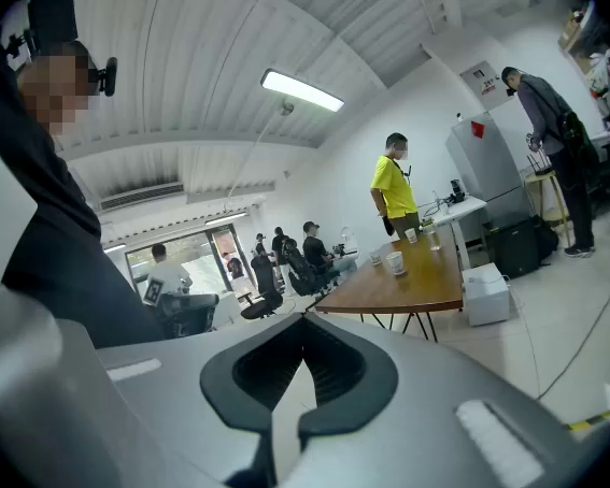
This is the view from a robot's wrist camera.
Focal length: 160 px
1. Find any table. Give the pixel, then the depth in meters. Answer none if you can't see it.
(410, 284), 0.56 metres
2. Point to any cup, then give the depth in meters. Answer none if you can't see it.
(396, 263), 0.67 metres
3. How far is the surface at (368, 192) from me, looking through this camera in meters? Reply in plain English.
The range from the camera to the surface at (368, 192) is 2.55 metres.
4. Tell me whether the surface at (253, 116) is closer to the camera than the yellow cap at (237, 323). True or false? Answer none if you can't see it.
none
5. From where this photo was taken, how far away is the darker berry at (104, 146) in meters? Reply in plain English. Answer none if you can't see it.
none
